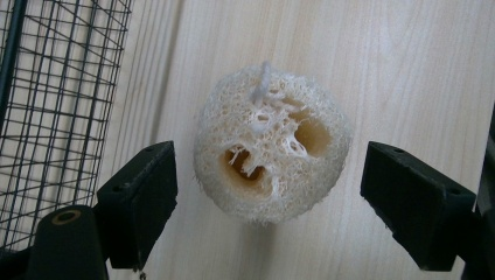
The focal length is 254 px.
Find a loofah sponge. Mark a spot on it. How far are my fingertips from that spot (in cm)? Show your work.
Where the fingertips would meet: at (269, 157), depth ~ 11.4 cm
Loofah sponge: at (271, 142), depth ~ 9.7 cm
Ahead = object depth - fingertip depth = 9.7 - 11.4 = -1.7 cm
Right of the fingertips ~ -0.1 cm
Down from the fingertips ~ -0.6 cm
Total distance = sqrt(ahead**2 + right**2 + down**2) = sqrt((-1.7)**2 + (-0.1)**2 + (-0.6)**2) = 1.8 cm
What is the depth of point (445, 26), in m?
0.167
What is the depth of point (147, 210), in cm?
7.5
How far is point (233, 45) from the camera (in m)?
0.176
